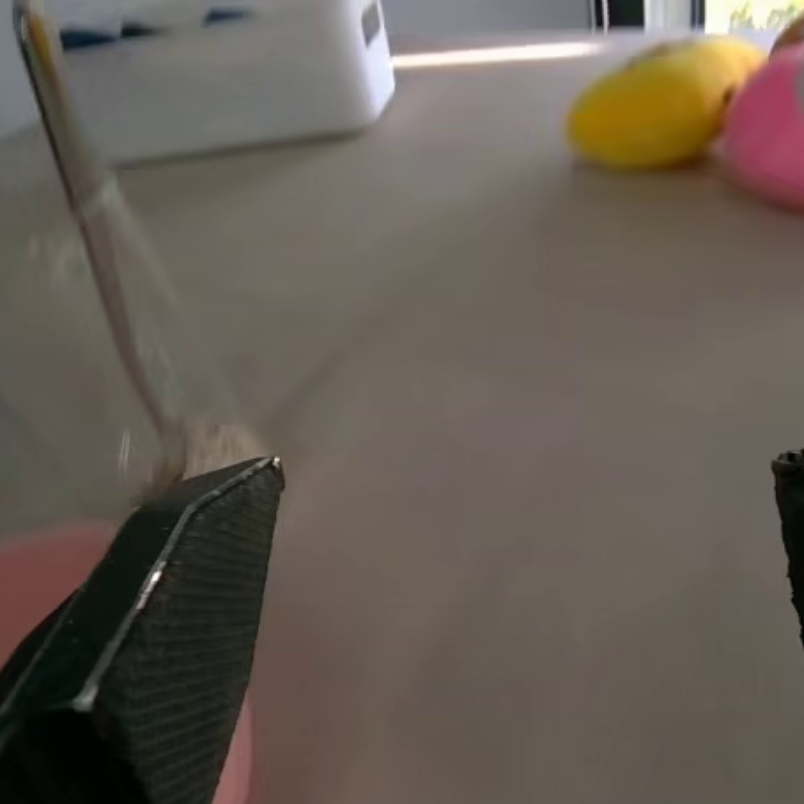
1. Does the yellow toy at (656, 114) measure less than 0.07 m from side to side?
yep
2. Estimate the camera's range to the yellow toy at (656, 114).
approx. 0.322 m
